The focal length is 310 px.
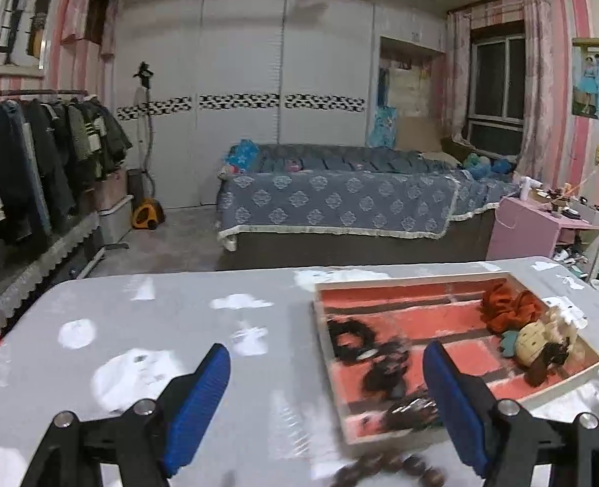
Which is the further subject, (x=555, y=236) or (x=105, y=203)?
(x=105, y=203)

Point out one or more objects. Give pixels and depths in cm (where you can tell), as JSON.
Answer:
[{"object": "white-rimmed tray", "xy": [454, 283], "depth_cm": 42.6}, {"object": "orange scrunchie", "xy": [509, 307], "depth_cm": 33.4}, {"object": "dark bracelet", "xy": [412, 412]}]

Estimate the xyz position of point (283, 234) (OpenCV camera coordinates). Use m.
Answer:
(-0.082, -0.043, 1.543)

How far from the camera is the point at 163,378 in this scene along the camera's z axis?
278 mm

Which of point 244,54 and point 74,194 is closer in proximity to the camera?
point 74,194

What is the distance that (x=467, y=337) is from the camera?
33.6 cm

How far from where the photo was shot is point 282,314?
398 mm

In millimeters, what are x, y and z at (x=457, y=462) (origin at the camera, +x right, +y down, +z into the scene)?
(130, 183, 185)

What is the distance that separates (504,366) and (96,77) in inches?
148.49

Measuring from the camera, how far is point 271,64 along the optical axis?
9.694 feet

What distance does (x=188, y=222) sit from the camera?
2.975 metres

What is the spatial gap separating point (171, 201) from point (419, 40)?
3.546m

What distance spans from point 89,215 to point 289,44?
8.574ft

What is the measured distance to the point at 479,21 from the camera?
230.4cm

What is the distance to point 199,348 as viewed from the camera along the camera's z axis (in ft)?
1.076

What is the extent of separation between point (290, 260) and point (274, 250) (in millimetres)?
106

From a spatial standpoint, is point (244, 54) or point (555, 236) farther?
point (244, 54)

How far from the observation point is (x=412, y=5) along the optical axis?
274.3 cm
